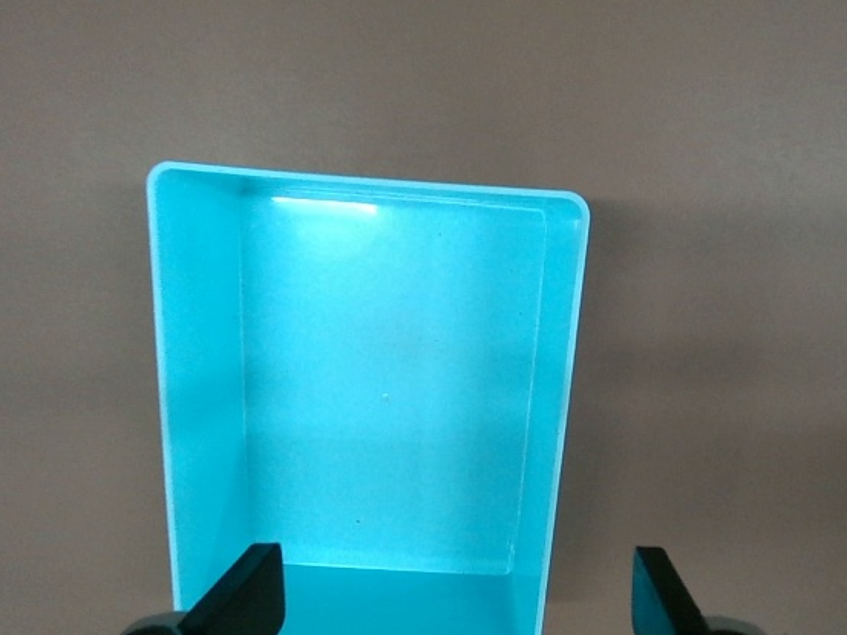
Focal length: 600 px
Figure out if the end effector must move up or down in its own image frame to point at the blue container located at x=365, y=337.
up
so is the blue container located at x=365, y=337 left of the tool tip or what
yep
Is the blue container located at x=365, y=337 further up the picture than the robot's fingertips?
yep
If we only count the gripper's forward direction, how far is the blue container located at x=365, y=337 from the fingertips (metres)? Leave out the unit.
0.283
